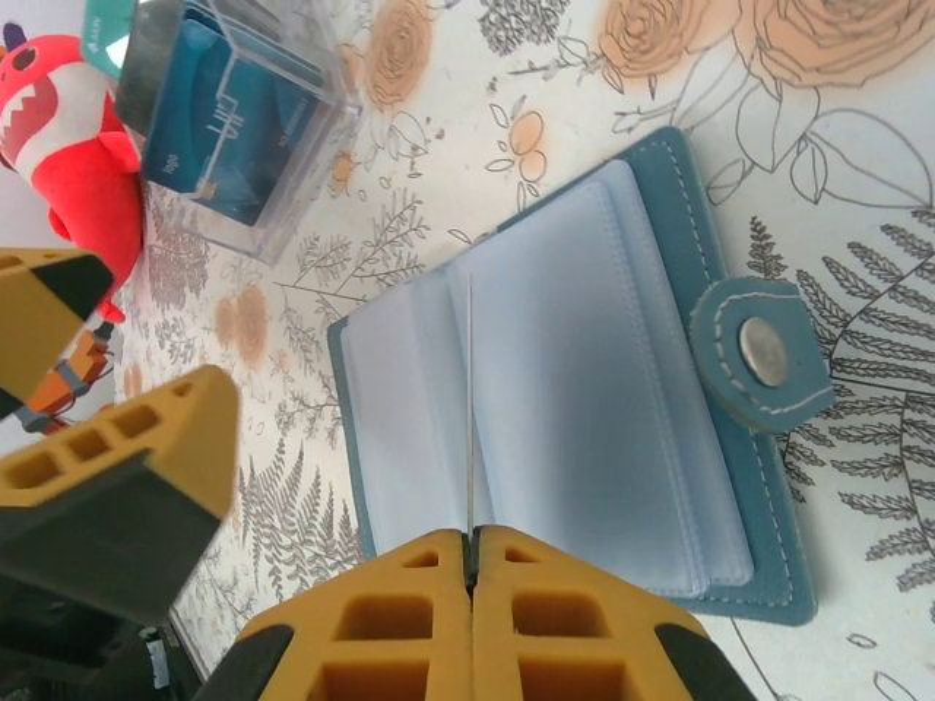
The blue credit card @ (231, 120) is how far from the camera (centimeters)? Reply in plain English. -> From where the picture was taken, the blue credit card @ (231, 120) is about 24.1 cm away.
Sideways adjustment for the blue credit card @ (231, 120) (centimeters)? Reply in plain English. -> The left-right offset of the blue credit card @ (231, 120) with respect to the end effector is 10.1 cm left.
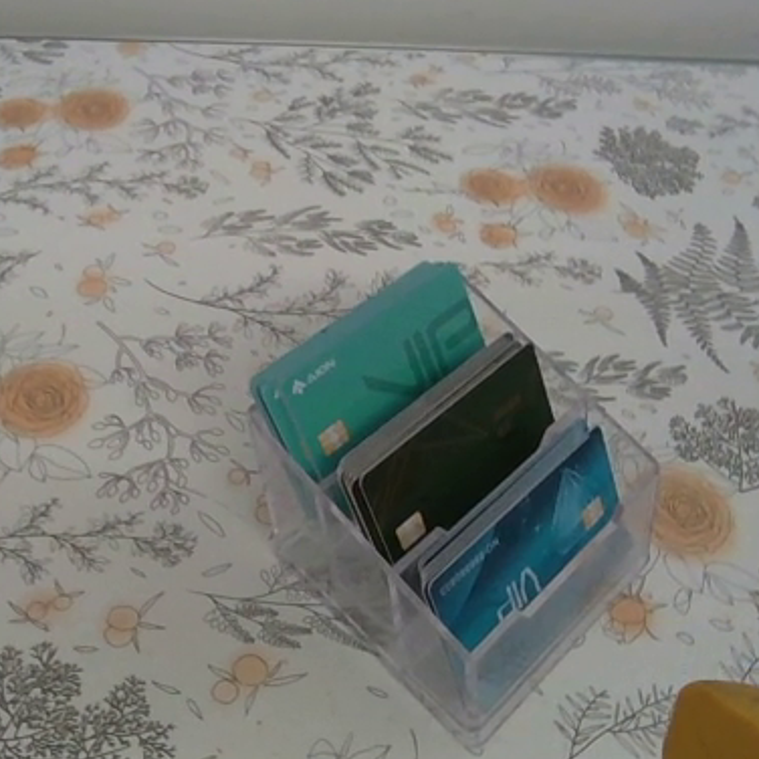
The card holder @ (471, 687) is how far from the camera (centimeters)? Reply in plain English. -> From where the picture was taken, the card holder @ (471, 687) is about 23.7 cm away.
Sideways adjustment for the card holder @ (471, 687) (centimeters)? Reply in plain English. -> The left-right offset of the card holder @ (471, 687) with respect to the end effector is 5.9 cm right.
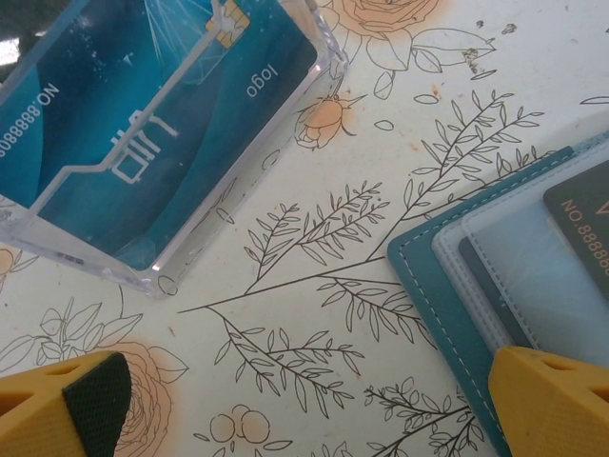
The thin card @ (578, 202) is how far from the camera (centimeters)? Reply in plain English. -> From where the picture was taken, the thin card @ (578, 202) is about 9.6 cm away.
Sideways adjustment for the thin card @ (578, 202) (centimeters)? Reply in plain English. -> The left-right offset of the thin card @ (578, 202) with respect to the end effector is 7.0 cm right.
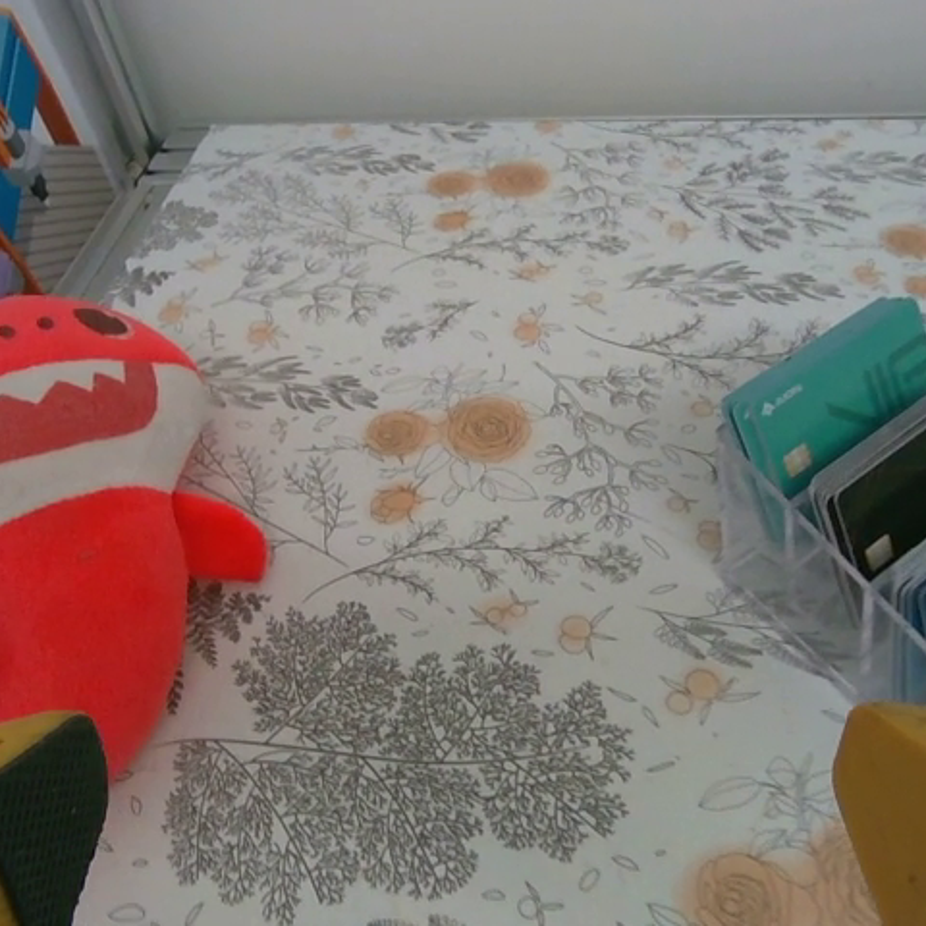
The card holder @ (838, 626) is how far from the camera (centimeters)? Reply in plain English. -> From where the picture was taken, the card holder @ (838, 626) is about 24.6 cm away.
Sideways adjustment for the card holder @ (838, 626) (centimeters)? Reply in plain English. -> The left-right offset of the card holder @ (838, 626) with respect to the end effector is 12.3 cm right.
